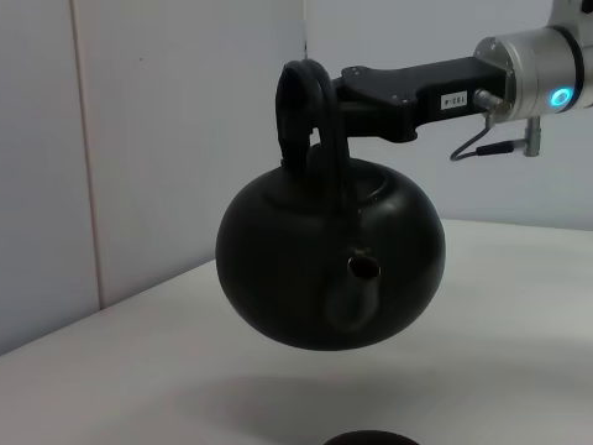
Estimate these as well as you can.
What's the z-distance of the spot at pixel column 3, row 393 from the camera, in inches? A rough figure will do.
19 in.
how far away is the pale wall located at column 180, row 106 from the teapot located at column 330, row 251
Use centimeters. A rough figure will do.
40 cm.
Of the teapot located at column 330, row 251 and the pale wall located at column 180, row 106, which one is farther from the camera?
The pale wall.
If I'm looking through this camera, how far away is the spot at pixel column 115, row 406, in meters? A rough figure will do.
0.46 m.
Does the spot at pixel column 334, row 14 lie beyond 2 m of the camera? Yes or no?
No.
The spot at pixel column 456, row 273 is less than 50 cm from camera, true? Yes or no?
No.
